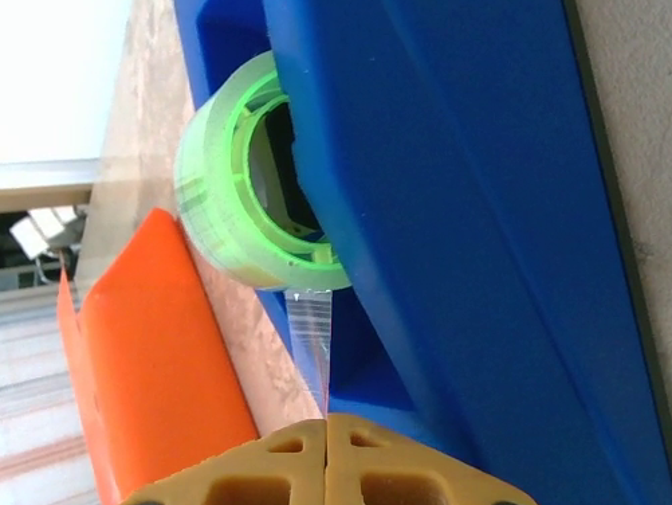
Q: the point at (569, 360) or the point at (97, 55) nearer to camera
A: the point at (569, 360)
B: the point at (97, 55)
A: A
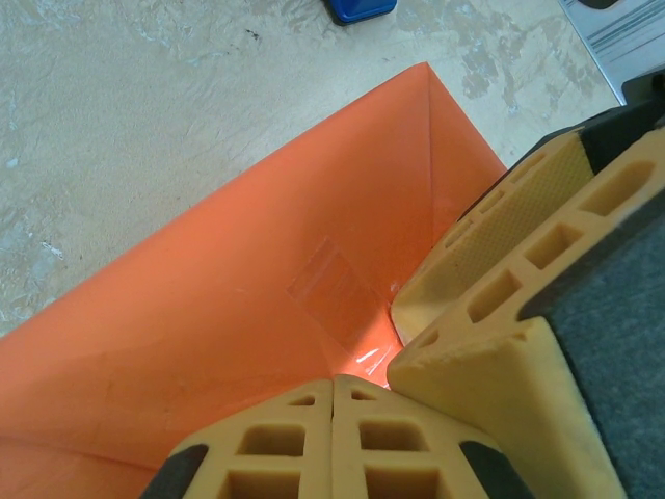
Q: the point at (424, 167) or the point at (581, 73) nearer to camera
A: the point at (581, 73)
B: the point at (424, 167)
A: B
